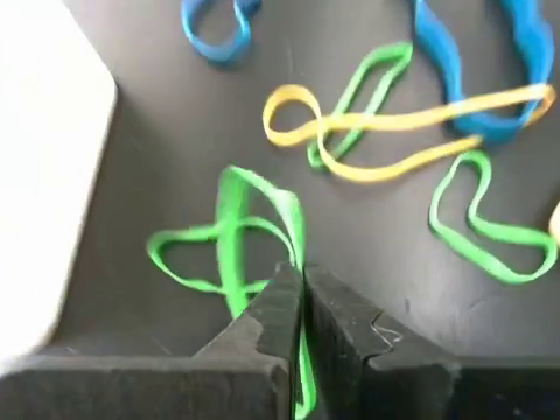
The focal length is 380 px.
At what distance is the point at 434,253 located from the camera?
177 mm

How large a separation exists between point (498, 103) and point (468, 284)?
86 mm

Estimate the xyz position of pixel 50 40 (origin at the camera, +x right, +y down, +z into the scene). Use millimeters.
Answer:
(-108, -80, 173)

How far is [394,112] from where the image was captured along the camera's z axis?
0.201m

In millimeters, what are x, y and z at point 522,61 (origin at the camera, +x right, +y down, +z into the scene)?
(124, -77, 198)

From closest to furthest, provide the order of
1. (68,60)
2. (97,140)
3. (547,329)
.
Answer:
(547,329)
(68,60)
(97,140)

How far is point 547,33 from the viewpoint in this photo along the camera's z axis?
7.89 inches

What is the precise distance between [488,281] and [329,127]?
10.4 cm

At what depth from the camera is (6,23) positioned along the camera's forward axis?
14.9 cm

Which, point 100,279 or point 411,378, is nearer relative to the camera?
point 411,378

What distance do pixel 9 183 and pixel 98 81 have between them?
0.278 ft

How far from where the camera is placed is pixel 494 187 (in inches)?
7.14

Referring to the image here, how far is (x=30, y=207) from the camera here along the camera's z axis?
16.9cm

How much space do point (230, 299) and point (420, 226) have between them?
0.320 feet

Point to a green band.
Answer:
(230, 238)

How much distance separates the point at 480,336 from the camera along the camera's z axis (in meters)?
0.164

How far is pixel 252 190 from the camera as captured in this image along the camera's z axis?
20.0 centimetres
